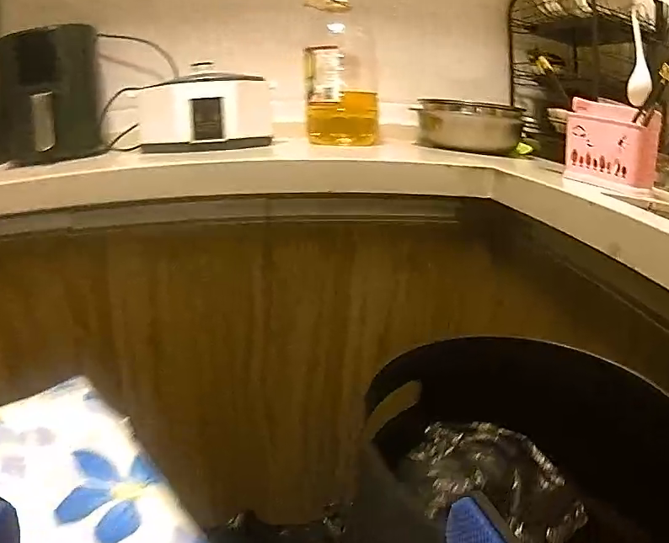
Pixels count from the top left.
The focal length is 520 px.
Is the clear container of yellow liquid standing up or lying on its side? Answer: It is standing upright on the counter.
What distance separates the spot at pixel (15, 289) from the camera? A rough figure will do. Answer: 71 cm
More than 100 cm between the camera and the spot at pixel (40, 311)? Answer: no
camera to the bag at (489, 475) distance pls
A rough figure will do. Answer: 30 cm
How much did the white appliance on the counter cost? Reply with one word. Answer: Unknown
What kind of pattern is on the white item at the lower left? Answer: A blue flower print
how far away is the spot at pixel (441, 153) from the camera in this shot
A rough figure will do. Answer: 97 cm
